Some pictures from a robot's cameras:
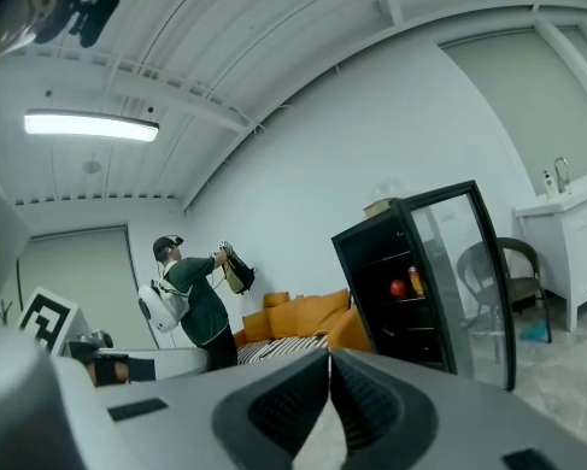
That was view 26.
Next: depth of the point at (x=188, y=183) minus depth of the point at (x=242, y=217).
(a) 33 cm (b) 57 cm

(b) 57 cm

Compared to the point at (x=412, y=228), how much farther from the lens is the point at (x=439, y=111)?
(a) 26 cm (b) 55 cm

(b) 55 cm

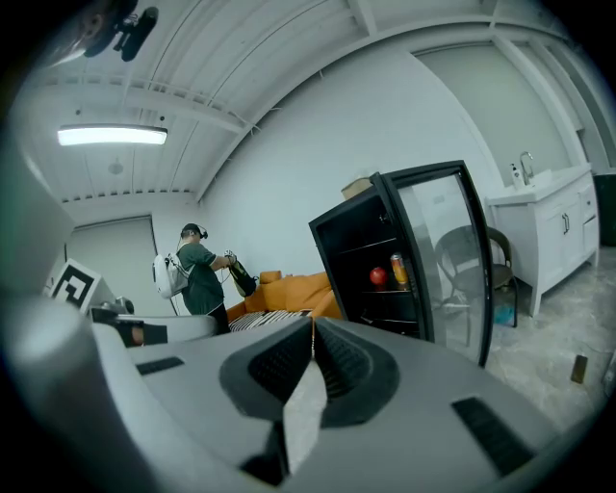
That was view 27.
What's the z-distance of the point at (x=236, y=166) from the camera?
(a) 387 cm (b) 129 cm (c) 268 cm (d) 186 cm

(d) 186 cm

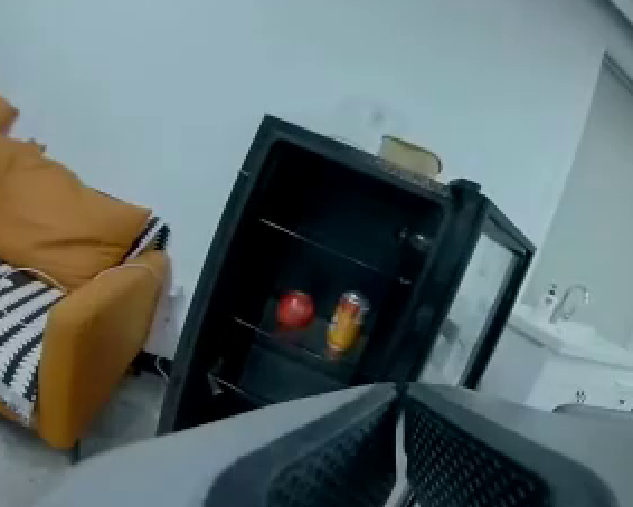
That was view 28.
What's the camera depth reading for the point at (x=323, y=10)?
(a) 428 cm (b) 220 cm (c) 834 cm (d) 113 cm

(d) 113 cm

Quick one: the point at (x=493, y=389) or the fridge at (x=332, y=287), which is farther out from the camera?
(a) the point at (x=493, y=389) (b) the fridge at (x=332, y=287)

(a) the point at (x=493, y=389)

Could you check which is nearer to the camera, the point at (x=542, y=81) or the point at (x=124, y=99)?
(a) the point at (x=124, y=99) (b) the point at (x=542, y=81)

(a) the point at (x=124, y=99)

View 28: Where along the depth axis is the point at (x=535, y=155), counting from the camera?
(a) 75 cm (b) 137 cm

(b) 137 cm

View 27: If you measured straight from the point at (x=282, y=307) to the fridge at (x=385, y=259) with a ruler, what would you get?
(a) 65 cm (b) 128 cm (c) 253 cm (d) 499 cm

(b) 128 cm

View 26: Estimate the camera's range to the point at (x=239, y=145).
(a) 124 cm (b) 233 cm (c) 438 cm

(b) 233 cm

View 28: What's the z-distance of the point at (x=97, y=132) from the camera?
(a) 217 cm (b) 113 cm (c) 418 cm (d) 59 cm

(b) 113 cm

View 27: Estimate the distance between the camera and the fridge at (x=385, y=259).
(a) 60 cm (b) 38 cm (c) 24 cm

(a) 60 cm

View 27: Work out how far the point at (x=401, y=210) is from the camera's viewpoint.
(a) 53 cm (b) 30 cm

(b) 30 cm

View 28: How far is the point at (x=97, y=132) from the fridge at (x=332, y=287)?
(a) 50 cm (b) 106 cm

(b) 106 cm

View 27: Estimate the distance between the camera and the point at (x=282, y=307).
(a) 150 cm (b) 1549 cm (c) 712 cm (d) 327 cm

(a) 150 cm

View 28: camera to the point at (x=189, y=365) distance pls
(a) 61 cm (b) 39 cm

(a) 61 cm

